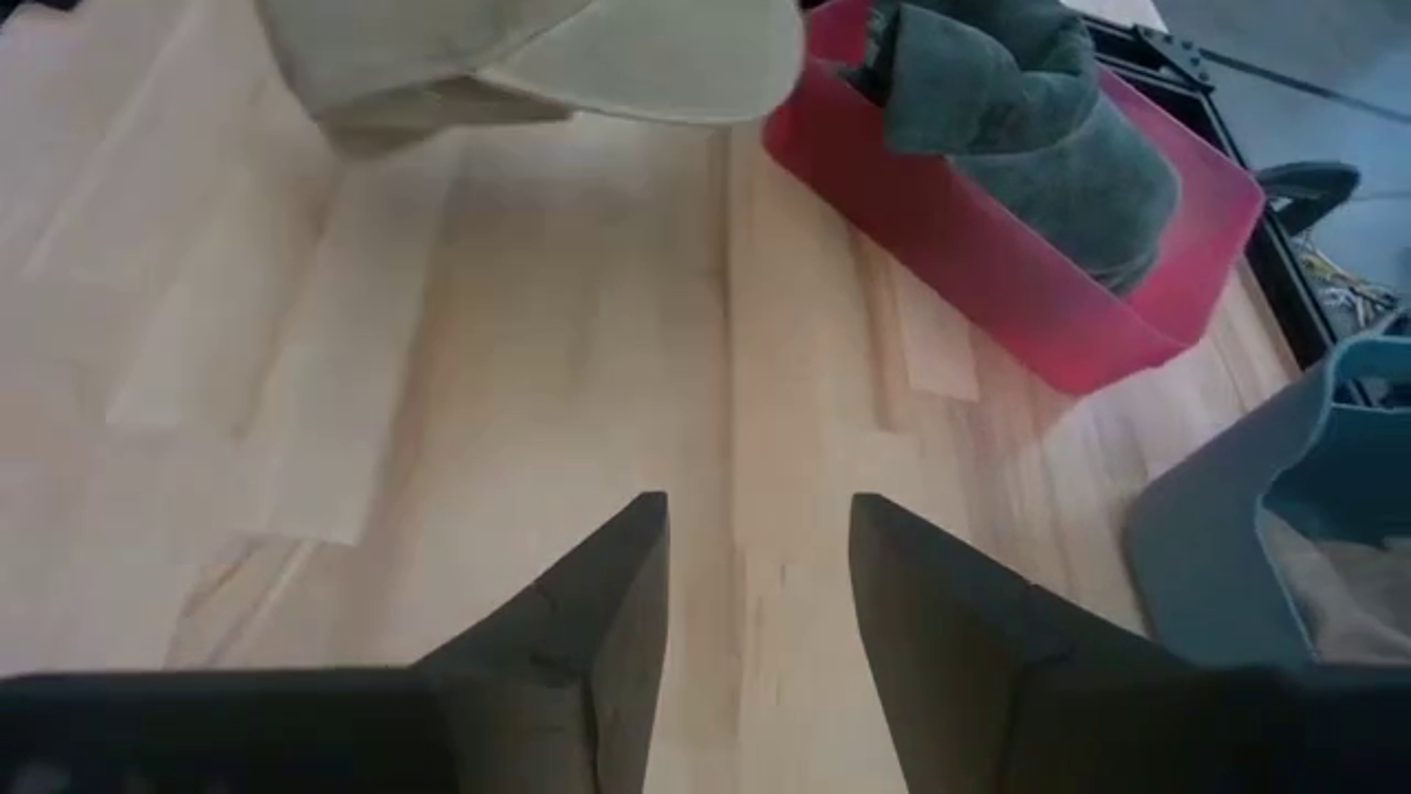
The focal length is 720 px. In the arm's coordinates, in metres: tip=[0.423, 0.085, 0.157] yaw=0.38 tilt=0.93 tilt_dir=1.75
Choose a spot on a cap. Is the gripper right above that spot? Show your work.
Cap: pixel (532, 56)
Spot straight below the gripper: (605, 699)
Offset right in the image ≈ -0.052 m
Offset up in the image ≈ 0.162 m
Image right, in the arm's axes = (cos(yaw), sin(yaw)) = (cos(0.38), sin(0.38)) = (0.929, 0.371)
Image up, in the arm's axes = (-sin(yaw), cos(yaw)) = (-0.371, 0.929)
Move = offset right · image right + offset up · image up = -0.052 · (0.929, 0.371) + 0.162 · (-0.371, 0.929) = (-0.108, 0.131) m
New position = tip + move = (0.423, 0.085) + (-0.108, 0.131) = (0.315, 0.216) m
Length of the move = √((-0.108)² + 0.131²) = 0.170 m
Lined up (within 0.02 m)? 0.170 ≥ 0.02, so no
